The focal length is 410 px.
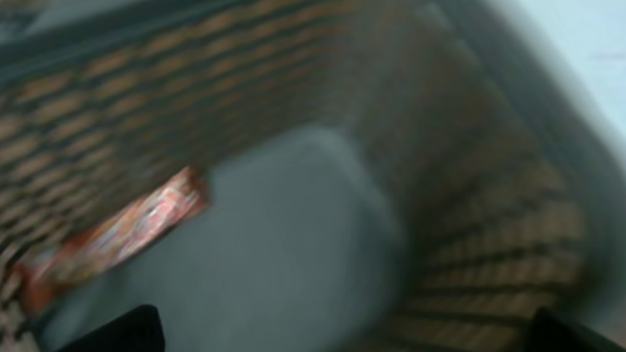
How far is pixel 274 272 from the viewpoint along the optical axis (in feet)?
1.39

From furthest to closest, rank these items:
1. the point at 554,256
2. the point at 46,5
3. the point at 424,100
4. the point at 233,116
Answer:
the point at 233,116, the point at 424,100, the point at 554,256, the point at 46,5

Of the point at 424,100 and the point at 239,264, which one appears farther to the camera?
the point at 239,264

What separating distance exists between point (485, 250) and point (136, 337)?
32.1 centimetres

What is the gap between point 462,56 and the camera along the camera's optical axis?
0.29m

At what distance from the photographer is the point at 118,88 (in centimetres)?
27.8

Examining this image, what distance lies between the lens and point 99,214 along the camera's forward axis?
1.290 feet

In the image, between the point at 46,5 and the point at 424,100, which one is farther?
the point at 424,100

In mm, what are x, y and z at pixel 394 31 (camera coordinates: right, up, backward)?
(67, 117, -328)

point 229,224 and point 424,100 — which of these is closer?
point 424,100

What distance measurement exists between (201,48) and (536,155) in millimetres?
244

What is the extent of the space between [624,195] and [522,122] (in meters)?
0.08

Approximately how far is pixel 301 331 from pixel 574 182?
0.927 feet

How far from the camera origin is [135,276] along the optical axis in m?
0.41

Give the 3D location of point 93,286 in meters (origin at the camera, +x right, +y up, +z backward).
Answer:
(-0.208, -0.105, -0.398)

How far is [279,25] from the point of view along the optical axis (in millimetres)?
310

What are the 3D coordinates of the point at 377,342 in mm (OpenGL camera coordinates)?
(61, -156, -370)

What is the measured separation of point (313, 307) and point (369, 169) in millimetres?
167

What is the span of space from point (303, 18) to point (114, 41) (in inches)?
5.35

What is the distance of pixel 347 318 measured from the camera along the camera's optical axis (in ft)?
1.36

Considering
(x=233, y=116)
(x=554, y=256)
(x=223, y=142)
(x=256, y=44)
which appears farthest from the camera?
(x=223, y=142)

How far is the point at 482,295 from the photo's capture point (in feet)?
1.04

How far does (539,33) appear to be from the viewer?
48.4cm
